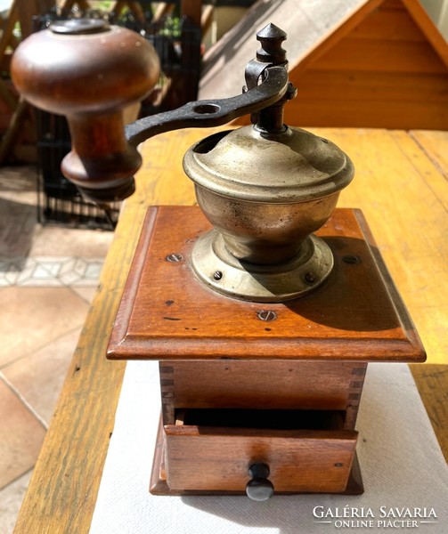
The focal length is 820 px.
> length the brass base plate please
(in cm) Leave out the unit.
7
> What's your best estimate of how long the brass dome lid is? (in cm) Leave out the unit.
8
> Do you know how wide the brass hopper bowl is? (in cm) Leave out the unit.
8
